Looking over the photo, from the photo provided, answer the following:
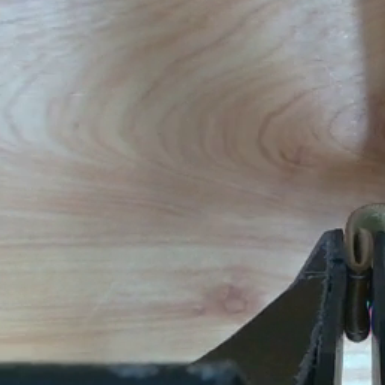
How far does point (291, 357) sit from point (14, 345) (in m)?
0.11

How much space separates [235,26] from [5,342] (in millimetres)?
98

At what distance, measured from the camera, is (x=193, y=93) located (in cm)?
14.5

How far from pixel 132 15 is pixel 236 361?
8.2cm

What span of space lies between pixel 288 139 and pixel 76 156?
0.153ft

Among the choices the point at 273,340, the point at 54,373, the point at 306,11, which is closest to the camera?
the point at 54,373

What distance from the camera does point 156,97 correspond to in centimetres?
14.5

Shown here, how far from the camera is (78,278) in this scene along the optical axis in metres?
0.17

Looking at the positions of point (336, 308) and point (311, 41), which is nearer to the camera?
point (336, 308)

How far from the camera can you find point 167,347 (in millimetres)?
180

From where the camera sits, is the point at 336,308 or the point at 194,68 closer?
the point at 336,308

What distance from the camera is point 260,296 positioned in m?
0.17

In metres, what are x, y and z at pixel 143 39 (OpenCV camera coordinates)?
(-0.009, -0.032, 0.139)

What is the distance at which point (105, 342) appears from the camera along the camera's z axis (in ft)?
0.59

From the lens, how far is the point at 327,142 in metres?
0.15

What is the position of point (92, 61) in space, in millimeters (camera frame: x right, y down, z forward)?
(-19, -27, 141)

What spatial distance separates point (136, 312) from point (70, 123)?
0.05m

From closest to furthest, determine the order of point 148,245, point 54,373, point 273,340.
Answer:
1. point 54,373
2. point 273,340
3. point 148,245

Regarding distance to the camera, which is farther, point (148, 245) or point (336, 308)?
point (148, 245)

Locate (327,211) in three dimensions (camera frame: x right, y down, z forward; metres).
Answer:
(0.034, 0.005, 0.161)

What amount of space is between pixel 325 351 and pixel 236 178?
7.7cm

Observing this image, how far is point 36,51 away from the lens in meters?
0.14

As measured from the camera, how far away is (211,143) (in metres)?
0.15
